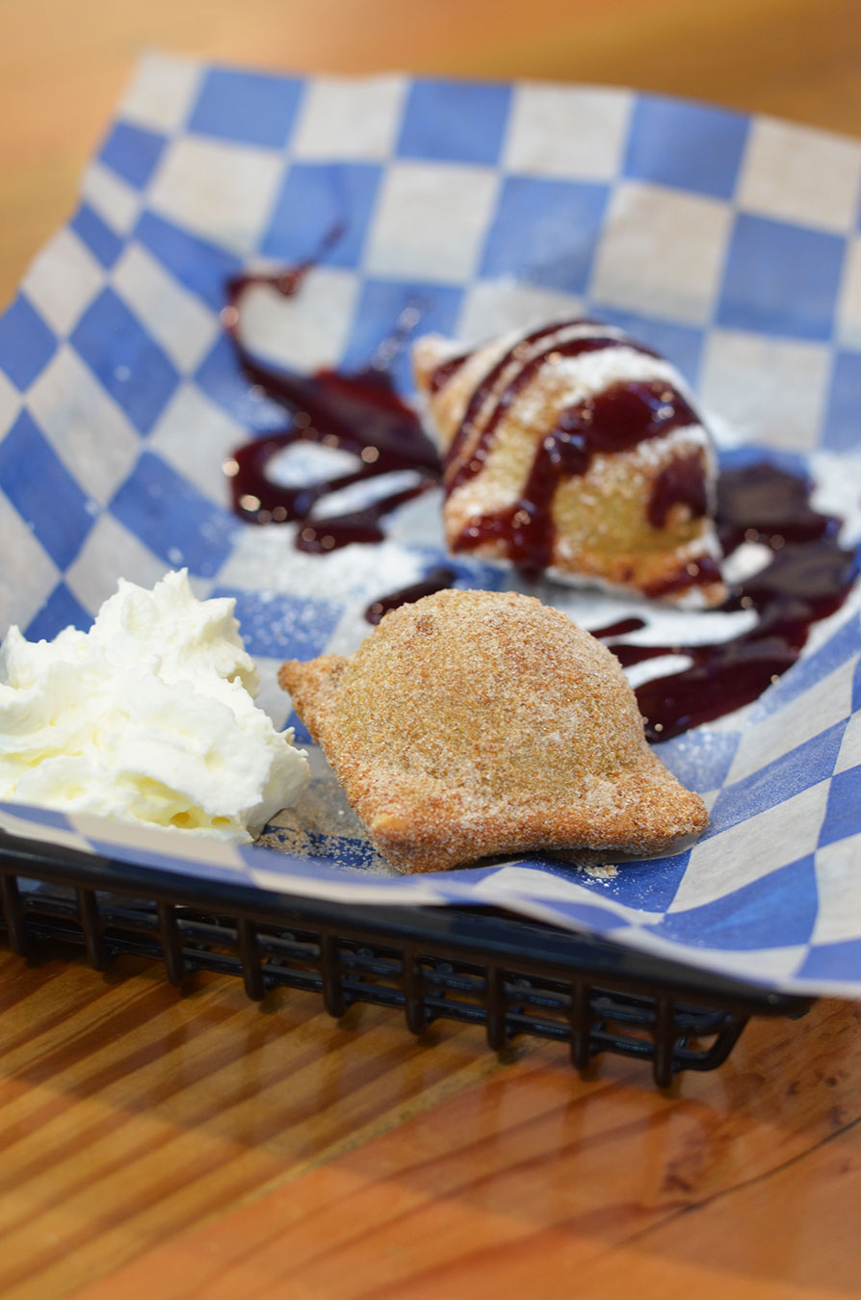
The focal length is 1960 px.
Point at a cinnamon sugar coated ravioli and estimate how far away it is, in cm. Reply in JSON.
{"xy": [489, 735], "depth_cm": 27.6}
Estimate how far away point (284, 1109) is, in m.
0.243
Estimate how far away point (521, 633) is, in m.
0.285
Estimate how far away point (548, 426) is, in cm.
35.1
